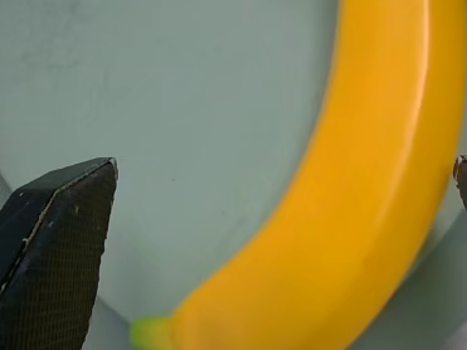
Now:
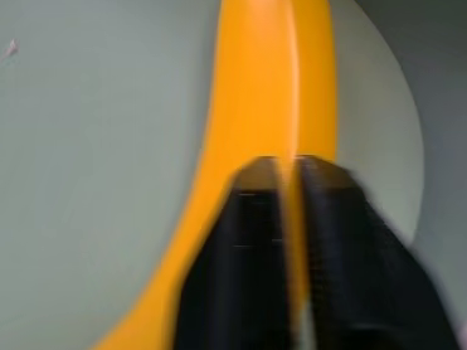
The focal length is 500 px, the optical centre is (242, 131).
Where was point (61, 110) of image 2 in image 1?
[170, 34]
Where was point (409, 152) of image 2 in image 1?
out of view
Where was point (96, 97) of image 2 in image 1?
[201, 23]
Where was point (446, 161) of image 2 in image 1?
out of view
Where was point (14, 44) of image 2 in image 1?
out of view
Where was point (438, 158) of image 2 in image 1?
out of view
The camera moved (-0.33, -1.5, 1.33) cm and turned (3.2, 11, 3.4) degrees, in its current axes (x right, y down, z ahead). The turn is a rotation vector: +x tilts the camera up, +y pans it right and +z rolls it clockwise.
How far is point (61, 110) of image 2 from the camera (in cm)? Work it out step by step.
In image 1: (170, 34)
Lens distortion: small
Corrected for the turn = (170, 34) rotated by (-3.2, -11, -3.4) degrees = (64, 66)
Shift in y = 66 - 110 = -44 px
Pixels from centre = 66 - 131 = -65 px
Depth = (focal length * move down - pixels from centre * move ahead) / shift = (500 * (-1.5) - (-65) * 1.33) / (-44) = (-750 - (-86.45)) / (-44) = -663.55 / (-44) = 15.1 cm
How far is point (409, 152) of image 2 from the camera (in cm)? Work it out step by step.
In image 1: out of view, so can't triangulate
Depth by eye ~ 12.1 cm
